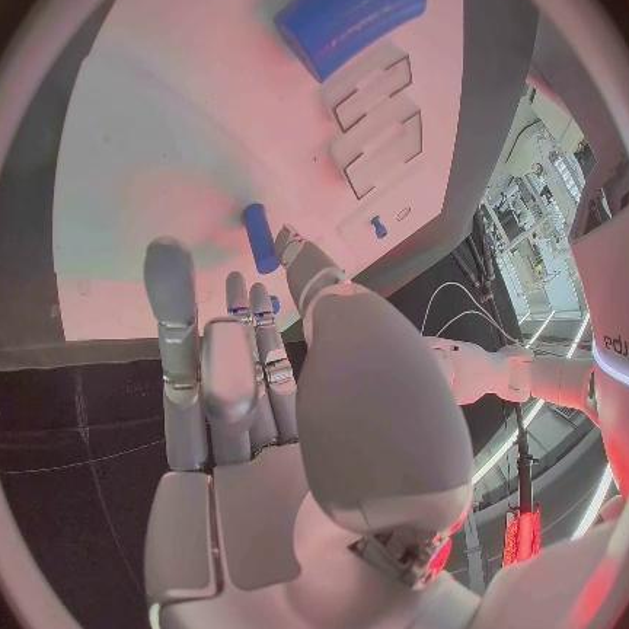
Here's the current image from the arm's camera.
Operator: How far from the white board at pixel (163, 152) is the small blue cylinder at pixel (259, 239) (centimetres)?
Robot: about 7.2 cm
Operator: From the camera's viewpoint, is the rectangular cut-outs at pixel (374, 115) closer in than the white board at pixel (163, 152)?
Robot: no
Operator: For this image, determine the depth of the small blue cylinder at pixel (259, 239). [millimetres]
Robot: about 119 mm
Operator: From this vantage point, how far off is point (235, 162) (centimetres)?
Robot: about 10.3 cm
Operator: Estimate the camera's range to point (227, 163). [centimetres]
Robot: about 10.1 cm
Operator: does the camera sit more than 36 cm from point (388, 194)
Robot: no
